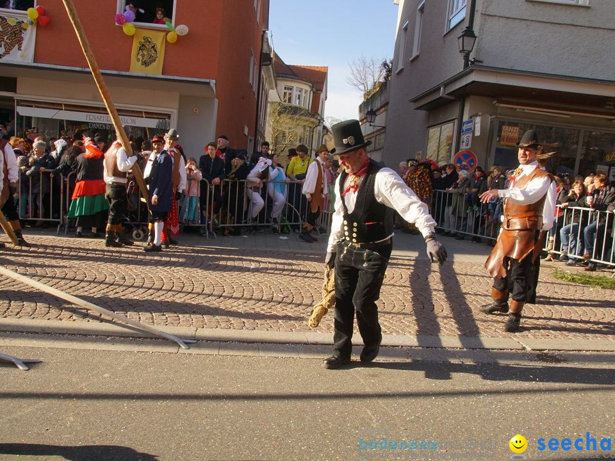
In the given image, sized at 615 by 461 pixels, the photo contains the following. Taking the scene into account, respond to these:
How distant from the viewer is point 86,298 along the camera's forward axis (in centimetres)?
547

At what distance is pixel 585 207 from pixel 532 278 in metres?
4.79

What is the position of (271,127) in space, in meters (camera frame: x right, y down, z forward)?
(-2.84, -8.14, 40.06)

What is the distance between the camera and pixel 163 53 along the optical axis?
39.5 feet

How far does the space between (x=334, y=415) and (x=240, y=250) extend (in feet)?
18.3

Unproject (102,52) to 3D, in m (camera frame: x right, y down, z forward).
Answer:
(-4.83, -4.19, 12.05)

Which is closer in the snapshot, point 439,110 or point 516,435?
point 516,435

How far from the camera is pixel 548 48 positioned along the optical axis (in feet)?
42.3

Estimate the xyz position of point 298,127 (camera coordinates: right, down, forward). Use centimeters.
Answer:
(-75, -836, 4138)

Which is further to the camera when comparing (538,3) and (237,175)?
(538,3)

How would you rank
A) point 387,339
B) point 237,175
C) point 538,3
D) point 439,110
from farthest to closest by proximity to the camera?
1. point 439,110
2. point 538,3
3. point 237,175
4. point 387,339

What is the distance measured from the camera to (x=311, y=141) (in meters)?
51.5

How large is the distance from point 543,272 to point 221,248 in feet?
18.3

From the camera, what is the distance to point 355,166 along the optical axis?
4.06 m

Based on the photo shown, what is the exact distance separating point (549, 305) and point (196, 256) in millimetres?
5139

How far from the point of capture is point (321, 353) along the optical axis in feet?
15.1

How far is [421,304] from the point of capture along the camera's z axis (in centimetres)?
630

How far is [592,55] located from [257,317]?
12.1 metres

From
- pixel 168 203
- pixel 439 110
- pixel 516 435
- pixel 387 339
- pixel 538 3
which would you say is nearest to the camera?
pixel 516 435

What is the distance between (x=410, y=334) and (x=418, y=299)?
1436 millimetres

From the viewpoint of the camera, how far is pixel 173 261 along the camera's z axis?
7541mm

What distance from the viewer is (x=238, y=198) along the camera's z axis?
33.5 ft

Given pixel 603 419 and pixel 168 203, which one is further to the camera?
pixel 168 203
